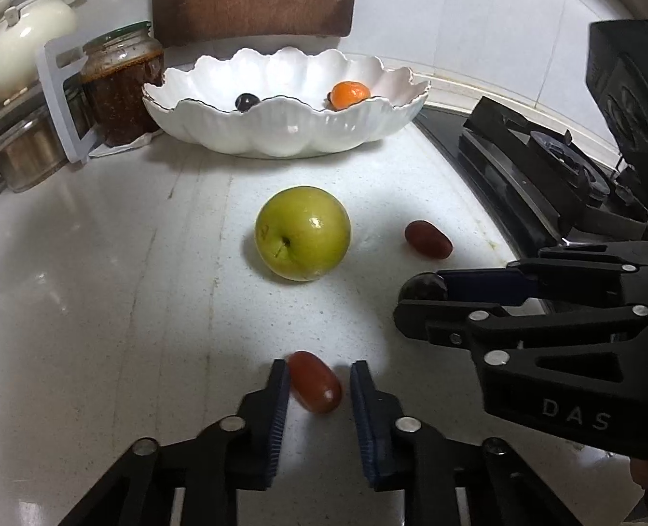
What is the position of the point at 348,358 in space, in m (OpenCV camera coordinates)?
(0.012, 0.044, 0.133)

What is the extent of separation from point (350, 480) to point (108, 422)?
115mm

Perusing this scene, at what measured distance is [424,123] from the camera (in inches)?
13.01

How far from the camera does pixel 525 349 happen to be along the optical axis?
6.6 centimetres

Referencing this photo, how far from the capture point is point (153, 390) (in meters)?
0.11

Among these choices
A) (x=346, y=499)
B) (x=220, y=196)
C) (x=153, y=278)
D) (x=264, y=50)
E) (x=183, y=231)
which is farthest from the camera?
(x=264, y=50)

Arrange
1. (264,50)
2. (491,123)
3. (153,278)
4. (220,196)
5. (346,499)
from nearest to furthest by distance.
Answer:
(346,499), (153,278), (220,196), (491,123), (264,50)

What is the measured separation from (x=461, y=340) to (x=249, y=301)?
0.341 ft

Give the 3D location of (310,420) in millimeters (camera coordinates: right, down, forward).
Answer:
(-6, 66, 113)

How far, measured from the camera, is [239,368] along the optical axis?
12.6 centimetres

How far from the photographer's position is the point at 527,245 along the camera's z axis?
19.5cm

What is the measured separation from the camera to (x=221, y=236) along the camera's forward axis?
0.590 feet

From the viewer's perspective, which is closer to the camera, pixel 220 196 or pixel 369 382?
pixel 369 382

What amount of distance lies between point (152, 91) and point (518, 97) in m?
0.60

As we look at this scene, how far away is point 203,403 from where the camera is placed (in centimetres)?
11.3

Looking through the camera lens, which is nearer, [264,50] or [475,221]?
[475,221]

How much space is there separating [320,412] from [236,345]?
0.05 meters

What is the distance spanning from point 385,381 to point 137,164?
29.0 centimetres

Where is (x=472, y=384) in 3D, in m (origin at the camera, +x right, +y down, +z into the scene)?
(0.075, 0.059, 0.126)

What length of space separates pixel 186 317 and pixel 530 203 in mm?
292

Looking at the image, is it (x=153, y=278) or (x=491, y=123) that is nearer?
(x=153, y=278)

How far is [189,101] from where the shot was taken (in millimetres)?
159

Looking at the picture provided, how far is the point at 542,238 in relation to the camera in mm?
203
